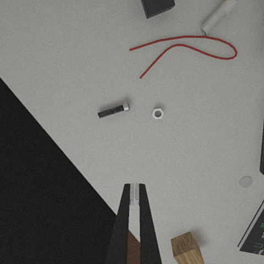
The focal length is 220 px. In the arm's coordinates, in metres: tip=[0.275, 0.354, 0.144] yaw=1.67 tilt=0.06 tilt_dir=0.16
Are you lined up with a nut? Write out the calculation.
Nut: at (159, 116)
Where the gripper would land: (135, 103)
Gap right in the image ≈ 0.036 m
Gap up in the image ≈ -0.018 m
Image right, in the arm's axes = (cos(yaw), sin(yaw)) = (cos(1.67), sin(1.67)) = (-0.099, 0.995)
Image up, in the arm's axes = (-sin(yaw), cos(yaw)) = (-0.995, -0.099)
Move = gap right · image right + gap up · image up = 0.036 · (-0.099, 0.995) + (-0.018) · (-0.995, -0.099) = (0.014, 0.038) m
New position = tip + move = (0.275, 0.354) + (0.014, 0.038) = (0.289, 0.392) m
Length of the move = √(0.014² + 0.038²) = 0.040 m
Lined up (within 0.02 m)? 0.040 ≥ 0.02, so no
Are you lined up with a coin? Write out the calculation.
Coin: at (246, 181)
Where the gripper would land: (135, 103)
Gap right in the image ≈ 0.197 m
Gap up in the image ≈ -0.137 m
Image right, in the arm's axes = (cos(yaw), sin(yaw)) = (cos(1.67), sin(1.67)) = (-0.099, 0.995)
Image up, in the arm's axes = (-sin(yaw), cos(yaw)) = (-0.995, -0.099)
Move = gap right · image right + gap up · image up = 0.197 · (-0.099, 0.995) + (-0.137) · (-0.995, -0.099) = (0.117, 0.210) m
New position = tip + move = (0.275, 0.354) + (0.117, 0.210) = (0.392, 0.564) m
Length of the move = √(0.117² + 0.210²) = 0.240 m
Lined up (within 0.02 m)? 0.240 ≥ 0.02, so no
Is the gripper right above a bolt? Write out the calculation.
Bolt: at (114, 110)
Where the gripper would land: (135, 103)
Gap right in the image ≈ -0.031 m
Gap up in the image ≈ -0.008 m
Image right, in the arm's axes = (cos(yaw), sin(yaw)) = (cos(1.67), sin(1.67)) = (-0.099, 0.995)
Image up, in the arm's axes = (-sin(yaw), cos(yaw)) = (-0.995, -0.099)
Move = gap right · image right + gap up · image up = -0.031 · (-0.099, 0.995) + (-0.008) · (-0.995, -0.099) = (0.011, -0.030) m
New position = tip + move = (0.275, 0.354) + (0.011, -0.030) = (0.286, 0.324) m
Length of the move = √(0.011² + (-0.030)²) = 0.032 m
Lined up (within 0.02 m)? 0.032 ≥ 0.02, so no
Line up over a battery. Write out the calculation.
Battery: at (218, 16)
Where the gripper would land: (135, 103)
Gap right in the image ≈ 0.103 m
Gap up in the image ≈ 0.119 m
Image right, in the arm's axes = (cos(yaw), sin(yaw)) = (cos(1.67), sin(1.67)) = (-0.099, 0.995)
Image up, in the arm's axes = (-sin(yaw), cos(yaw)) = (-0.995, -0.099)
Move = gap right · image right + gap up · image up = 0.103 · (-0.099, 0.995) + 0.119 · (-0.995, -0.099) = (-0.129, 0.091) m
New position = tip + move = (0.275, 0.354) + (-0.129, 0.091) = (0.146, 0.445) m
Length of the move = √((-0.129)² + 0.091²) = 0.158 m
Lined up to begin with (within 0.02 m)? 0.158 ≥ 0.02, so no
